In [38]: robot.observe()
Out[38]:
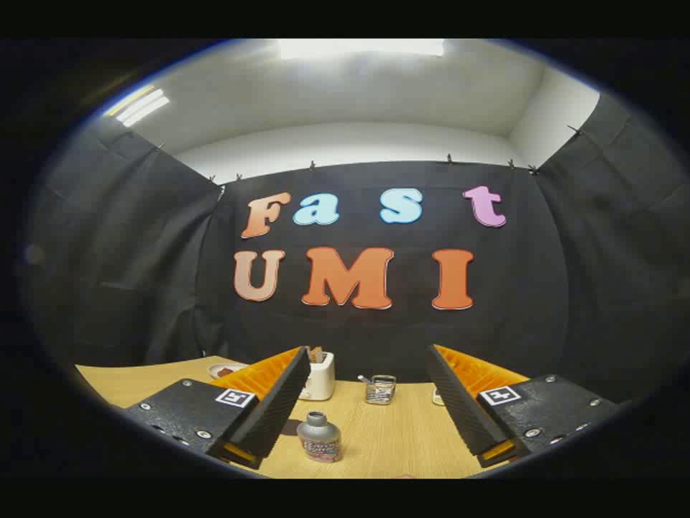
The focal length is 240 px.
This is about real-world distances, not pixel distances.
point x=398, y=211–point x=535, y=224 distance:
62.3 cm.
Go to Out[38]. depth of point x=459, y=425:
6.9 cm.
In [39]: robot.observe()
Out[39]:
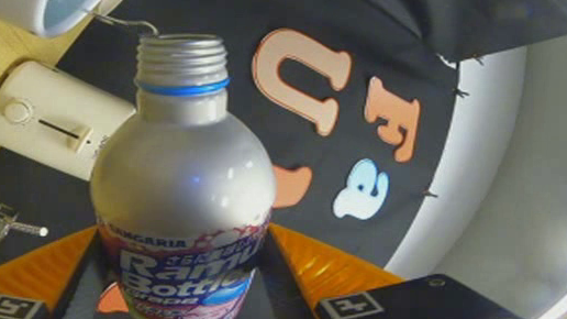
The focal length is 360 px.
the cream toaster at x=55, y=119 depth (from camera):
33.4 cm.
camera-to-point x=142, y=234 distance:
10.4 cm.
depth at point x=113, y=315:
61.9 cm.
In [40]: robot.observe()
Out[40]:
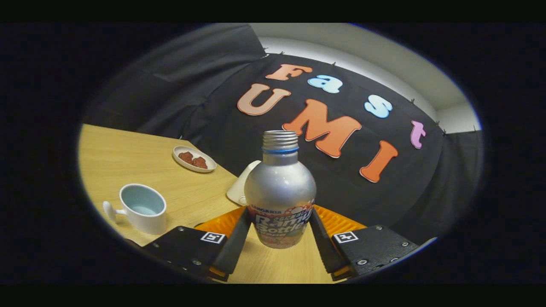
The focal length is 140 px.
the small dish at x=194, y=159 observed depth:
47.9 cm.
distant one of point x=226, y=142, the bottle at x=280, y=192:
Point x=226, y=142.
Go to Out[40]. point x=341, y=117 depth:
62.7 cm.
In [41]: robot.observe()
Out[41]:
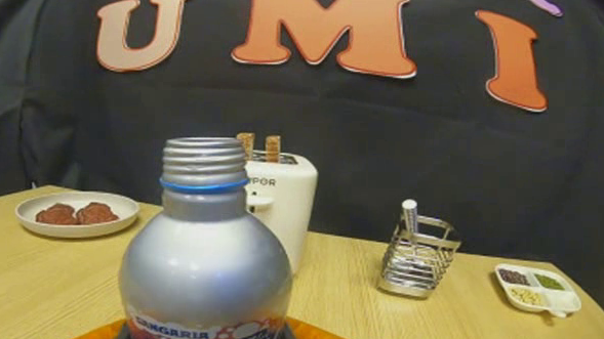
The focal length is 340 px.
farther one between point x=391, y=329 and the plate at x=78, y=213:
The plate at x=78, y=213.
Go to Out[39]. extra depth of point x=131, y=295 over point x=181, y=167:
3.0 cm.
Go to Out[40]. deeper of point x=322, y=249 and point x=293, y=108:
Point x=293, y=108.
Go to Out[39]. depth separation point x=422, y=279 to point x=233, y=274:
2.9 cm.
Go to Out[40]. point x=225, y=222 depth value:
10.5 cm.
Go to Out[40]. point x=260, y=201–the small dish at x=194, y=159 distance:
48.9 cm.
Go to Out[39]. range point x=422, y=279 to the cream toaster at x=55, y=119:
38.4 cm.
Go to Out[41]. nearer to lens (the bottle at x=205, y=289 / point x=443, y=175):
The bottle at x=205, y=289.
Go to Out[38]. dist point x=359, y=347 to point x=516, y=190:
103.5 cm.
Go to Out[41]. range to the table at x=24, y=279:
24.0 cm.
